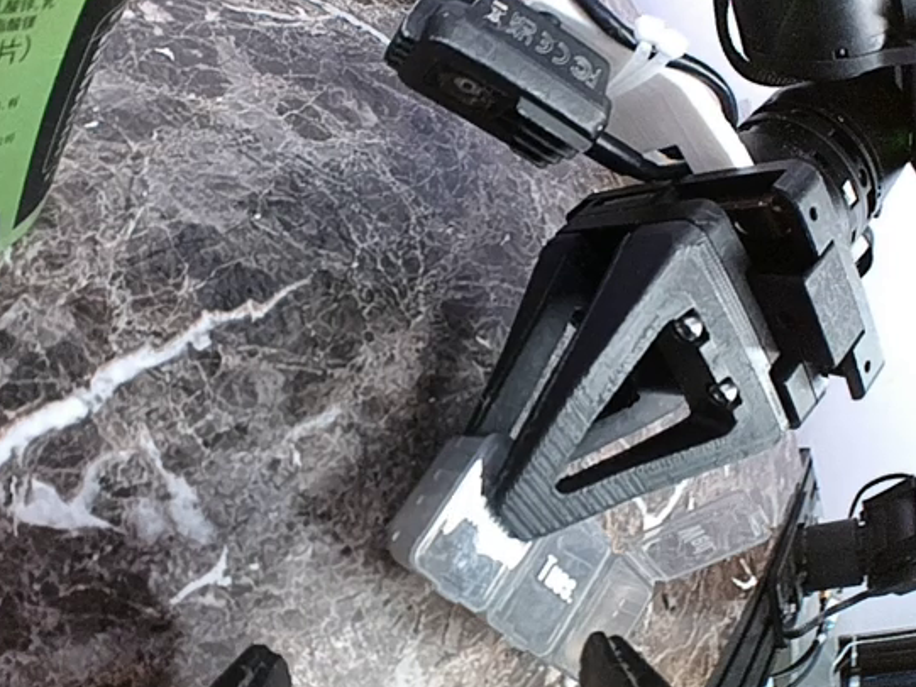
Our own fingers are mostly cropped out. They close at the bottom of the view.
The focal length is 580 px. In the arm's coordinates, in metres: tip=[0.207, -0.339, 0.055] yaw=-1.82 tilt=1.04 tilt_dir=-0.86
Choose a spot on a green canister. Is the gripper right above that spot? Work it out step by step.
Green canister: pixel (0, 31)
Spot straight below the gripper: (437, 670)
Gap right in the image: about -0.088 m
Gap up in the image: about 0.066 m
Image right, in the arm's axes = (cos(yaw), sin(yaw)) = (cos(-1.82), sin(-1.82)) = (-0.247, -0.969)
Image up, in the arm's axes = (-sin(yaw), cos(yaw)) = (0.969, -0.247)
Move = gap right * image right + gap up * image up = -0.088 * (-0.247, -0.969) + 0.066 * (0.969, -0.247) = (0.086, 0.069) m
New position = tip + move = (0.207, -0.339) + (0.086, 0.069) = (0.293, -0.270) m
Length of the move = sqrt(0.086^2 + 0.069^2) = 0.110 m
Lined up (within 0.02 m)? 0.110 >= 0.02, so no
